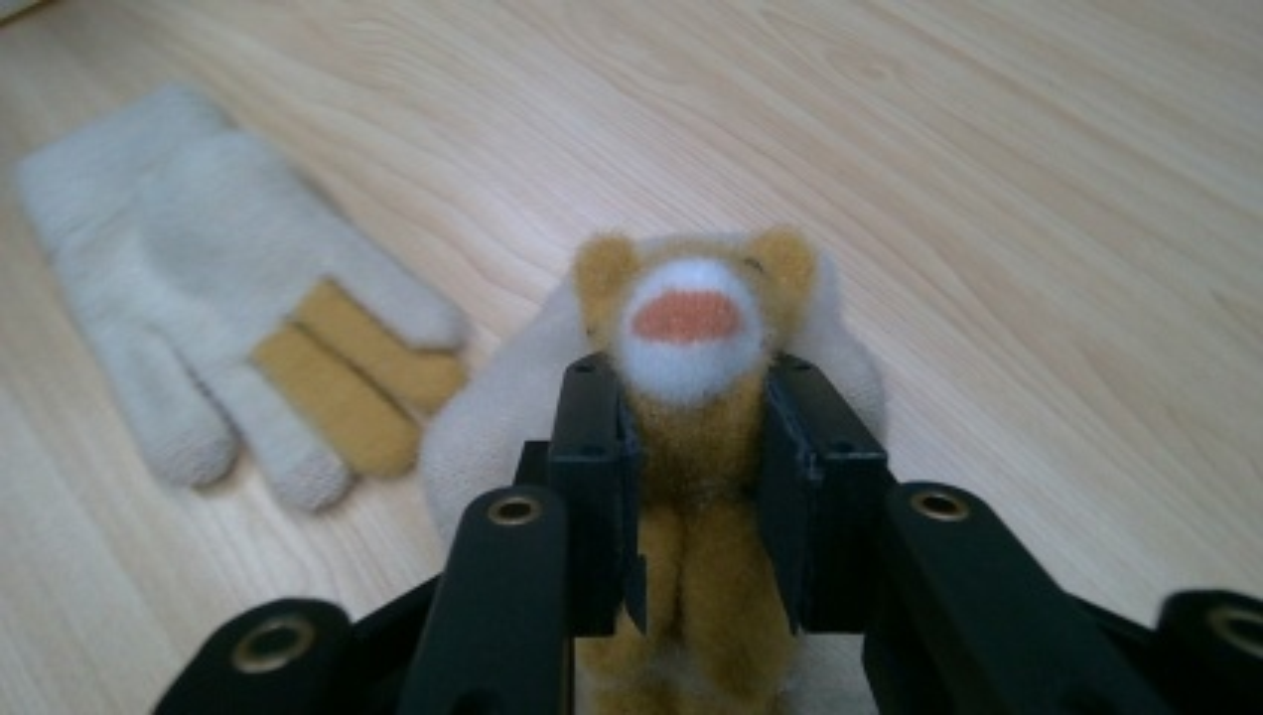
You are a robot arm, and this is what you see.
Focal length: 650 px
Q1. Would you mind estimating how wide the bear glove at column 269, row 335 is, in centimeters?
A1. roughly 9.5cm

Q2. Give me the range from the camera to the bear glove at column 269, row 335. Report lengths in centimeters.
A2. roughly 21.6cm

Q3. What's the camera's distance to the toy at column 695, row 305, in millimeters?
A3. roughly 86mm

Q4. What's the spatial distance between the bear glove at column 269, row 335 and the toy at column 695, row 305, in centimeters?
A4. roughly 18.3cm

